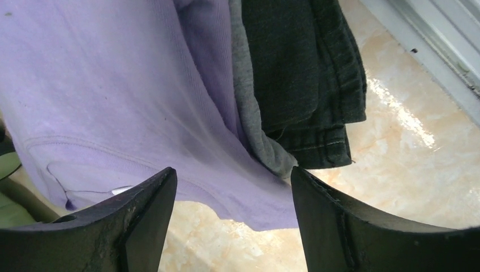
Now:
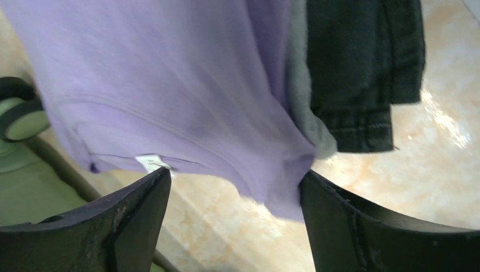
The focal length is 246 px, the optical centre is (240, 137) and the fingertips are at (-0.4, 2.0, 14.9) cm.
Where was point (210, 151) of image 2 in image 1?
[183, 179]
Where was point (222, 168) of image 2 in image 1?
[197, 193]
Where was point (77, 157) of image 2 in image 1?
[51, 196]
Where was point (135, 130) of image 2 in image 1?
[109, 166]
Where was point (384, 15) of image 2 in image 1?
[324, 46]
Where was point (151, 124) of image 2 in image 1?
[124, 159]
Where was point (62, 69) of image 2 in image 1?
[33, 114]
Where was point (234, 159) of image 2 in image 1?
[207, 185]
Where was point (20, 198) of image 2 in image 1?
out of view
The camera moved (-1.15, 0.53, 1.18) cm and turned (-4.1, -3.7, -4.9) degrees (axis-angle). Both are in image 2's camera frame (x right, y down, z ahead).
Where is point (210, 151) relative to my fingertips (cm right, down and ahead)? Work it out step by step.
Match in image 1: (183, 179)
Lens distortion: small
Corrected for the turn = (183, 179) rotated by (4.1, 3.7, 4.9) degrees = (197, 156)
Parallax in x = 197 - 210 = -13 px
Pixels from centre = 197 - 240 = -43 px
Depth = (focal length × move right - pixels from centre × move ahead) / parallax = (246 × (-1.15) - (-43) × 1.18) / (-13) = (-282.9 - (-50.74)) / (-13) = -232.16 / (-13) = 17.9 cm
Right of the camera = (x - centre x) × depth / focal length = (210 - 240) × 17.9 / 246 = -2.2 cm
Down from the camera = (y - centre y) × depth / focal length = (151 - 137) × 17.9 / 246 = 1.0 cm
Offset = (right, down, depth) - fingertips = (-2.2, 1.0, 17.9) - (-0.4, 2.0, 14.9) = (-1.8, -1.0, 3.0) cm
Between the fingers? no
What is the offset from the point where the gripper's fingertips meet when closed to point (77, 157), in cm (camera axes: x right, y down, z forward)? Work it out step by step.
Match in image 1: (51, 196)
Lens distortion: small
Corrected for the turn = (51, 196) rotated by (4.1, 3.7, 4.9) degrees = (74, 161)
Parallax in y = 161 - 157 = 4 px, too small to triangulate
Estimated depth ≈ 26.6 cm
Right of the camera ≈ -17.9 cm
Down from the camera ≈ 2.2 cm
Offset = (right, down, depth) - fingertips = (-17.9, 2.2, 26.6) - (-0.4, 2.0, 14.9) = (-17.5, 0.2, 11.7) cm
Between the fingers? no
